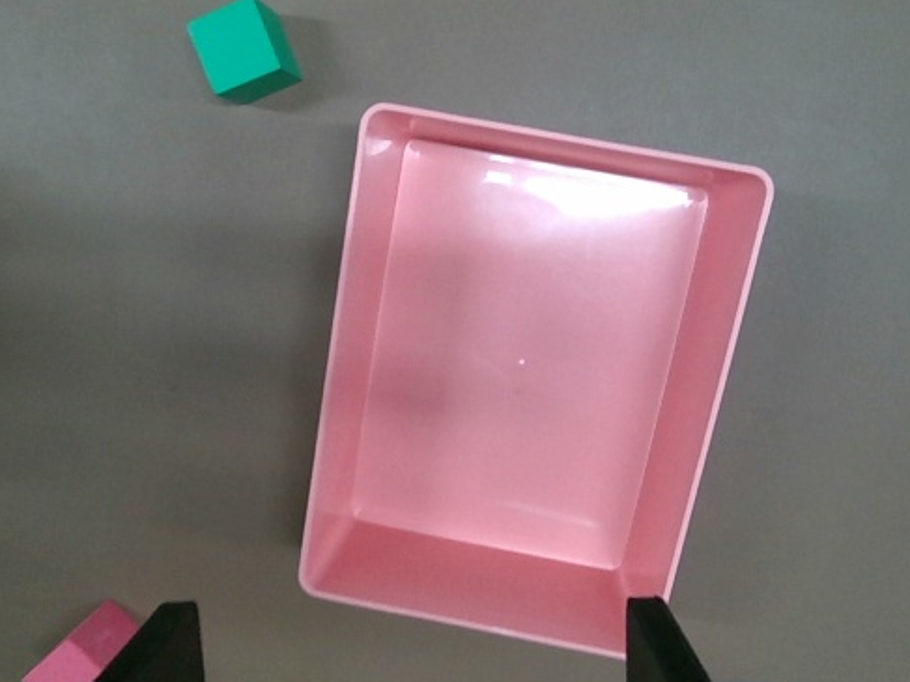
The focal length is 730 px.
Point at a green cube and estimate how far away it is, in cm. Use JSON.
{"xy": [247, 47], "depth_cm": 46.7}
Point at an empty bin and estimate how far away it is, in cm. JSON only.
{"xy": [720, 363], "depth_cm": 43.5}
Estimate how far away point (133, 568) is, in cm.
60.5
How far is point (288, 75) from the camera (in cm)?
49.0
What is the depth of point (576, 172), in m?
0.51
